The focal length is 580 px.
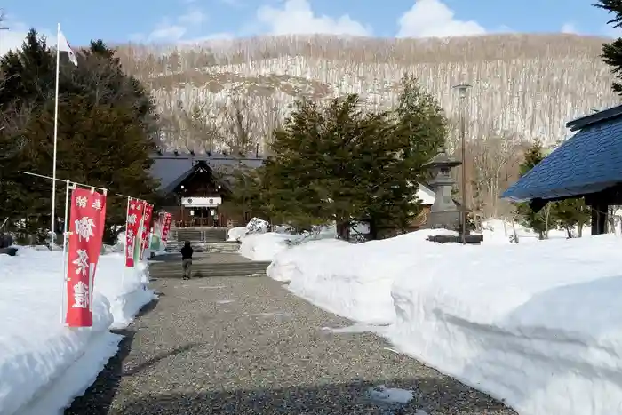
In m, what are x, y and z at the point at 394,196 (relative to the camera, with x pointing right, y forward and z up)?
(2.90, 20.25, 0.37)

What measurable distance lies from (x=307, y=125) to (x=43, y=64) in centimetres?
2651

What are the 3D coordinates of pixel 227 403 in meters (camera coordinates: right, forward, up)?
(-0.78, 5.39, -1.81)

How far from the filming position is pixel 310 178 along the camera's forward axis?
19.9 meters

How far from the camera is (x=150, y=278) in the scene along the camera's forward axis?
62.5 ft

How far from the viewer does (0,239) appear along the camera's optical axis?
61.2 feet

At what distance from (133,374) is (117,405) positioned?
1200 mm

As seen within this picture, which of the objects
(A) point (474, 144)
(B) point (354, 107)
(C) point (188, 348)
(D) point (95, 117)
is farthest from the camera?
(A) point (474, 144)

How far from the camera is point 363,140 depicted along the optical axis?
19906 mm

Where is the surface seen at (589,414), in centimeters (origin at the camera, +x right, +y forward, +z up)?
(209, 435, -155)

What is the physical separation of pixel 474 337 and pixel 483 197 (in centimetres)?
4786

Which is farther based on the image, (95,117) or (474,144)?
(474,144)

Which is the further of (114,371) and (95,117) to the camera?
(95,117)

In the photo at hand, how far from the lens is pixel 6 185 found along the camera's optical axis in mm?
20719

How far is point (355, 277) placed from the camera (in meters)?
11.3

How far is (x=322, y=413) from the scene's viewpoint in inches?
199

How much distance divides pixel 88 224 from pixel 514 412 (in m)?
5.39

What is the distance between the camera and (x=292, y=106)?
33.2 metres

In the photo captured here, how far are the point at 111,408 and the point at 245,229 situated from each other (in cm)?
3565

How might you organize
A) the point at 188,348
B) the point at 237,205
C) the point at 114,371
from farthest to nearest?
1. the point at 237,205
2. the point at 188,348
3. the point at 114,371

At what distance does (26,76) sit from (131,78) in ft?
41.7

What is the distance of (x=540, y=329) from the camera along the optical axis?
16.7 feet

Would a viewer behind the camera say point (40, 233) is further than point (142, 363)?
Yes
